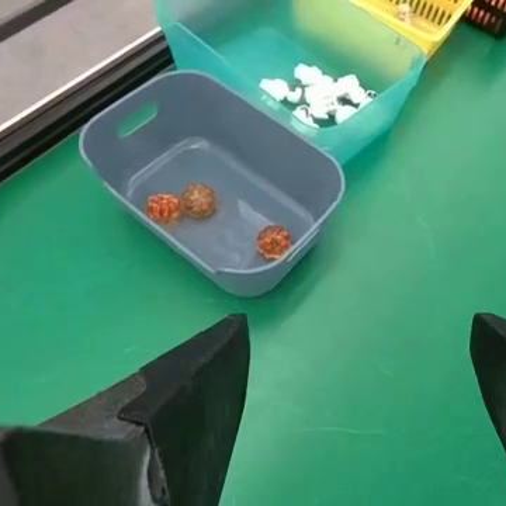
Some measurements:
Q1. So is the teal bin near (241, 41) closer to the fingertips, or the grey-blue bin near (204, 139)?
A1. The grey-blue bin

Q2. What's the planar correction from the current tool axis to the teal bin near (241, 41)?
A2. Left by 0.084 m; up by 0.101 m

